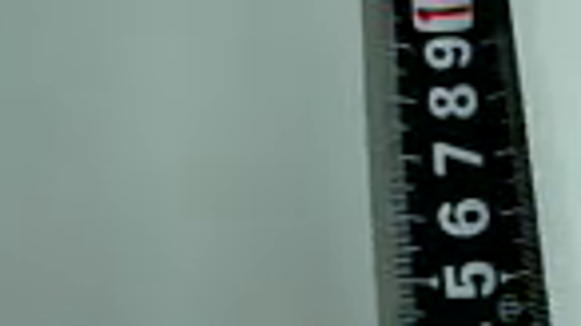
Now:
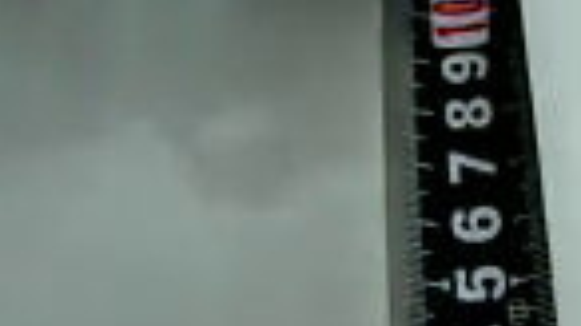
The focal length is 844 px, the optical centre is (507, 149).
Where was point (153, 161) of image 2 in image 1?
out of view
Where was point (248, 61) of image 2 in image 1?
out of view
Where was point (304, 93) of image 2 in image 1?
out of view
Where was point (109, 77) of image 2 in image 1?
out of view
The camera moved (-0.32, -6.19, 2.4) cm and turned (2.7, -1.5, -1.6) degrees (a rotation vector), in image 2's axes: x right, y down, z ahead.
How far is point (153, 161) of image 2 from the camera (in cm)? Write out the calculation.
Match in image 1: out of view, so can't triangulate
Depth by eye: about 15.7 cm
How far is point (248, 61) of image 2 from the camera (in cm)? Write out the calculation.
Match in image 1: out of view, so can't triangulate
Depth by eye: about 16.5 cm
